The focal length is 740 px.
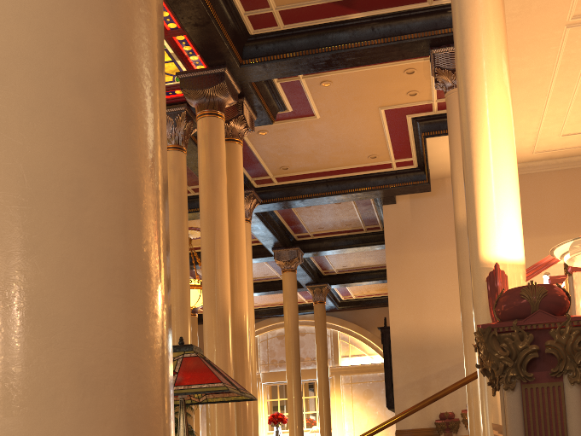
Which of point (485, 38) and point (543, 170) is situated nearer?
point (485, 38)

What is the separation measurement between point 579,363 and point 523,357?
21 cm

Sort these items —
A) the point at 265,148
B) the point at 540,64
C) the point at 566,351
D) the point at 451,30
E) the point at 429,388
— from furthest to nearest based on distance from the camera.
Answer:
the point at 429,388 → the point at 265,148 → the point at 540,64 → the point at 451,30 → the point at 566,351

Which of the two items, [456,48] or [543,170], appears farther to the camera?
[543,170]

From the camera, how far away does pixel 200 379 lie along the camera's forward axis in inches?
67.5

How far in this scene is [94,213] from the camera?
0.63 meters

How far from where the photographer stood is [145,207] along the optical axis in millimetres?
693

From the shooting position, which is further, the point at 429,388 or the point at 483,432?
the point at 429,388

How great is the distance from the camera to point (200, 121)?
9.99 m

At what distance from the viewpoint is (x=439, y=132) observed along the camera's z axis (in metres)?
12.3

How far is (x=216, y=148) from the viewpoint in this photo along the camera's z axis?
9.84m

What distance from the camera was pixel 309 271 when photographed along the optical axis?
67.7ft

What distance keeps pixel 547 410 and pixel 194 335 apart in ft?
66.1

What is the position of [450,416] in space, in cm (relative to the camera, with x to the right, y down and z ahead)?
(306, 369, 1344)

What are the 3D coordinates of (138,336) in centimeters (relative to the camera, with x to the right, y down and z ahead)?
(-13, 10, 64)

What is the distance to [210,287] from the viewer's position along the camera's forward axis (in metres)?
9.28

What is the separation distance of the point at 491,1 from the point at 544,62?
6.36 meters

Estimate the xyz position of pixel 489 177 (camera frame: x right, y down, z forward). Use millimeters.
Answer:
(1264, -252, 4839)

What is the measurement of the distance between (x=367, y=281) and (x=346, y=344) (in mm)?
4725

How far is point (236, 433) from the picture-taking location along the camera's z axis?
9482mm

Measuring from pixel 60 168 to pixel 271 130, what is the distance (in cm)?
1200

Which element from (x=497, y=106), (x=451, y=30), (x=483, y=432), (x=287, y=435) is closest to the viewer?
(x=483, y=432)

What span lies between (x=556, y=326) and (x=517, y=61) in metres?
8.95
